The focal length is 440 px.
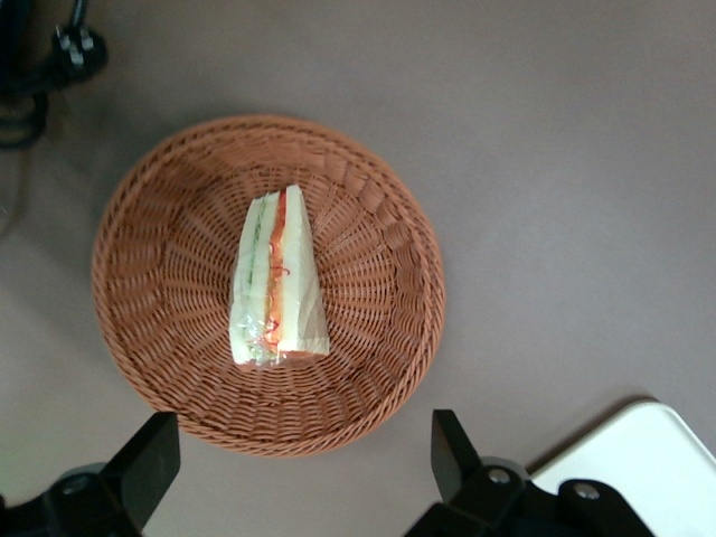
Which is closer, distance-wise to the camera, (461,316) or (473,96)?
(473,96)

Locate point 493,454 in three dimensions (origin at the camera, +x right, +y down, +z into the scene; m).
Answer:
(0.138, 0.188, 0.449)

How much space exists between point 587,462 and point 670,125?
1.088 feet

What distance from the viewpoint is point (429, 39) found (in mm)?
359

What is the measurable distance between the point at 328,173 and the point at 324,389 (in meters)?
0.205

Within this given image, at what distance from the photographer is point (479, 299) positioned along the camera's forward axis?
410mm

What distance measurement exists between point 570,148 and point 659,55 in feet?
0.322

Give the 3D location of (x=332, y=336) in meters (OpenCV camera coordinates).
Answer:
(-0.026, 0.057, 0.401)

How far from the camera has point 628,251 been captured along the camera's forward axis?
39.5 centimetres

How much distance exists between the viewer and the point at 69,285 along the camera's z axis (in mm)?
419

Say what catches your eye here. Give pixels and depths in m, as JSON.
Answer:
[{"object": "basket", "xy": [369, 369], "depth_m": 0.408}, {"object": "sandwich", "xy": [276, 280], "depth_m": 0.306}]

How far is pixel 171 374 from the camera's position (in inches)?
15.71

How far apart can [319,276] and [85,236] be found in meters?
0.228

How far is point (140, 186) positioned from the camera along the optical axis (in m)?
0.335

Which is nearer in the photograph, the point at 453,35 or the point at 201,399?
the point at 453,35

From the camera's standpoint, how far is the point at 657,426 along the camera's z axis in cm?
43.3

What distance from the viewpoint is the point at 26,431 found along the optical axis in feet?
1.504

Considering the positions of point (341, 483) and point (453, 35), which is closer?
point (453, 35)
